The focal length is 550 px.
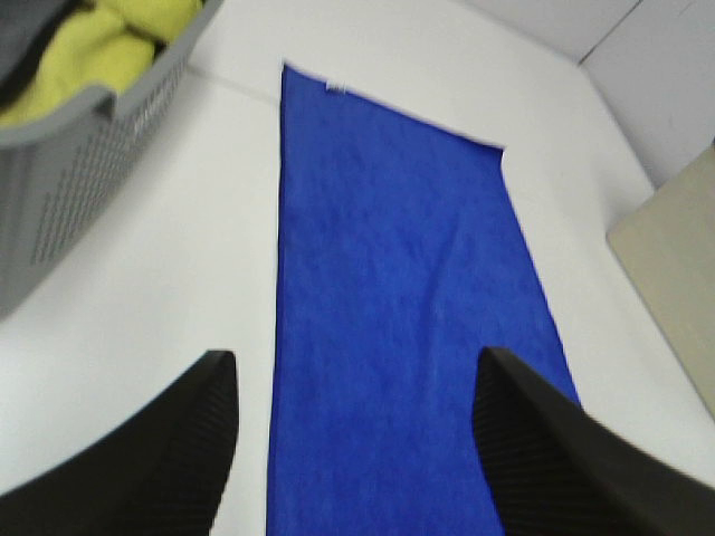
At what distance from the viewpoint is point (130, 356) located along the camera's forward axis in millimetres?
370

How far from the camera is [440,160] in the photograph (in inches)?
28.50

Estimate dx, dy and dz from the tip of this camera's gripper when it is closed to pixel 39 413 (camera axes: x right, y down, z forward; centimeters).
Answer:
(-18.4, 6.7, 20.3)

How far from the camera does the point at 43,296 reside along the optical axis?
14.43 inches

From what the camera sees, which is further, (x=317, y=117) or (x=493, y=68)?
(x=493, y=68)

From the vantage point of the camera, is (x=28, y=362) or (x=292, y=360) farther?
(x=292, y=360)

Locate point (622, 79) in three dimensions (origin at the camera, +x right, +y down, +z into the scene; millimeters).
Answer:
(568, -349, 1183)

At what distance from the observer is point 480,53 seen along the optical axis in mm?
1024

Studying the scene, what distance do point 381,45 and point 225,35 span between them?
27.3 cm

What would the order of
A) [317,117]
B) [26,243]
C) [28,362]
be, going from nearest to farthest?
[26,243] → [28,362] → [317,117]

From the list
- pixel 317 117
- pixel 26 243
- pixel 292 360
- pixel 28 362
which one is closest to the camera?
pixel 26 243

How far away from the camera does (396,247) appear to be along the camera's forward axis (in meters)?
0.573

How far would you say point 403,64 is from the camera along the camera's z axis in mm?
840

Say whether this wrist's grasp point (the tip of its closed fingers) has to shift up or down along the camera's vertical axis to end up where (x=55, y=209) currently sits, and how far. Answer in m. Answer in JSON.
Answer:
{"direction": "up", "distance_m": 0.050}

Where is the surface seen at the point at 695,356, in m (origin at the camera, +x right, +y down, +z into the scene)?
(0.421, 0.140, 0.690)

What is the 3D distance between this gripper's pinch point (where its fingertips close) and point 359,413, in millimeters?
326

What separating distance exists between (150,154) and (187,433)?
443 millimetres

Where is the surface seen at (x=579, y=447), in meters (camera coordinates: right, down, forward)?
(0.032, 0.029, 0.080)

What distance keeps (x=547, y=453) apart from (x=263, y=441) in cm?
32.7

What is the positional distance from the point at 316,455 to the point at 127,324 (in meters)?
0.160

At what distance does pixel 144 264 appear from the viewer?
41.9 cm

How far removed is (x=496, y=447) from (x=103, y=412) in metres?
0.304

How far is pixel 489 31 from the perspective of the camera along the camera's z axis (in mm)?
1113

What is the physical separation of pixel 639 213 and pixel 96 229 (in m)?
0.699

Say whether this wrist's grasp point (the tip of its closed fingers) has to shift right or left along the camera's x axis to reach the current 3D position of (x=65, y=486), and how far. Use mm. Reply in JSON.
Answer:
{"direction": "left", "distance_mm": 36}

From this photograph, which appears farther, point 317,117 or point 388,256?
point 317,117

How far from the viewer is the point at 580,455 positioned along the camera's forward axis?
0.077 metres
